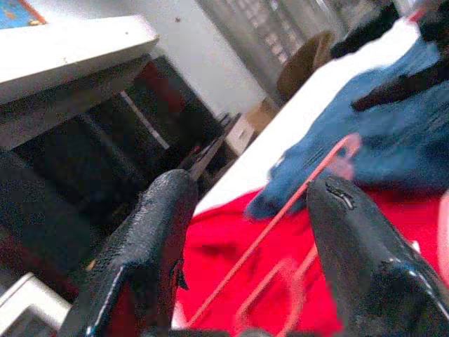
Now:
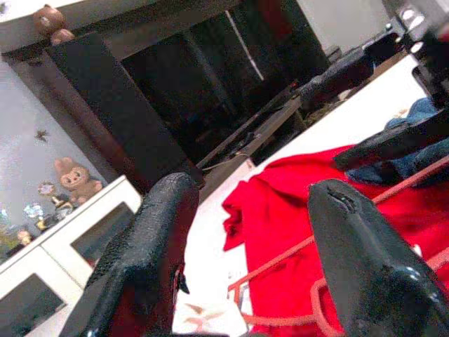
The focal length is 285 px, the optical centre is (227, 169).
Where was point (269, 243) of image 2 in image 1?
[203, 288]
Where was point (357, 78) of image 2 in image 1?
moved
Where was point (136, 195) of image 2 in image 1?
[47, 294]
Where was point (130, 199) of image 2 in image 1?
[38, 300]
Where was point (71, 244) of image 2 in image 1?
out of view
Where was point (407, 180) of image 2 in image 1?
[289, 203]
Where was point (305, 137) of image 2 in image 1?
[216, 191]
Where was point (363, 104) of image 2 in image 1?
[254, 156]
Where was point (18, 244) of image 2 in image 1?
out of view
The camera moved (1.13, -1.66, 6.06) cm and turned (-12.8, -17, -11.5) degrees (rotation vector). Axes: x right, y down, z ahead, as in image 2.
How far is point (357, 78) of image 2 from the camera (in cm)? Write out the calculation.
In image 1: it moved, so can't triangulate
Estimated depth ≈ 21.7 cm
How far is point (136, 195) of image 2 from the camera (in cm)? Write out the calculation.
In image 1: (47, 294)
Lens distortion: small
Corrected for the turn = (47, 294) rotated by (12.8, 17, 11.5) degrees = (144, 190)
Parallax in x = 144 - 136 = 8 px, too small to triangulate
Estimated depth ≈ 116.9 cm
